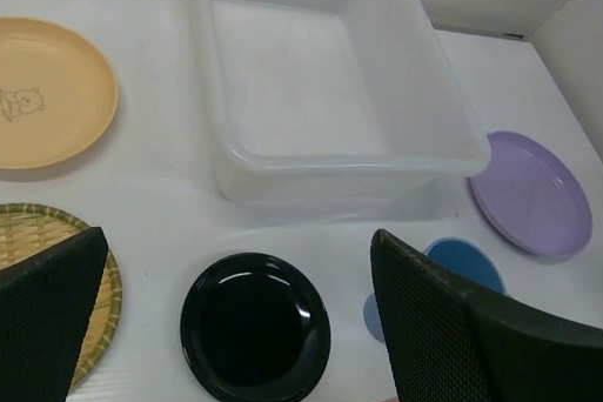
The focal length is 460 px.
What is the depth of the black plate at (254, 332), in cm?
45.7
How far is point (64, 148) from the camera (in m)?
0.480
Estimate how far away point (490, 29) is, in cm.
88.6
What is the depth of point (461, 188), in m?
0.637
